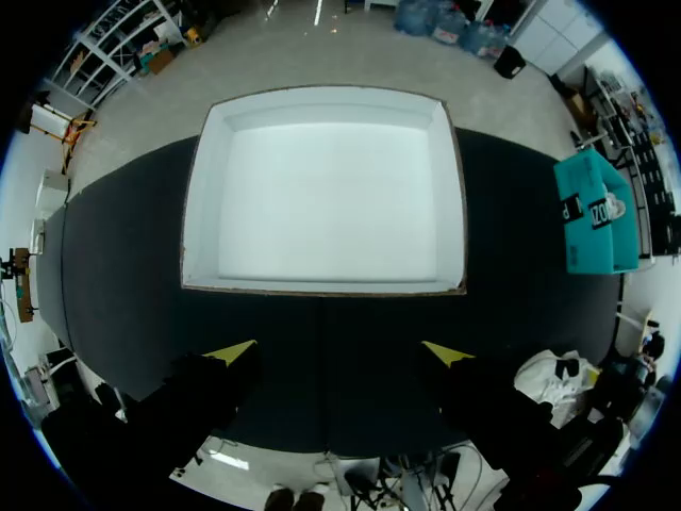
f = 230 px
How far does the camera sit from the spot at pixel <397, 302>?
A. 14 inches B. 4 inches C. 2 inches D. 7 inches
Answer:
A. 14 inches
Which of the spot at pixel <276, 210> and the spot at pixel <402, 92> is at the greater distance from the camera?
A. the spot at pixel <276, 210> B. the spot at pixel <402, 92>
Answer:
A. the spot at pixel <276, 210>
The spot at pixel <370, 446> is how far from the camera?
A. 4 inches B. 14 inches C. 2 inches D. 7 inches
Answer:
B. 14 inches
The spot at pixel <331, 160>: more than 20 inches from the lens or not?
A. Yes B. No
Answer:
B. No
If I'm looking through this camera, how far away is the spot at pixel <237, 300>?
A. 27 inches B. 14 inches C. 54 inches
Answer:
B. 14 inches
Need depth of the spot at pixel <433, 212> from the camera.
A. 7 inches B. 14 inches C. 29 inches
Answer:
B. 14 inches
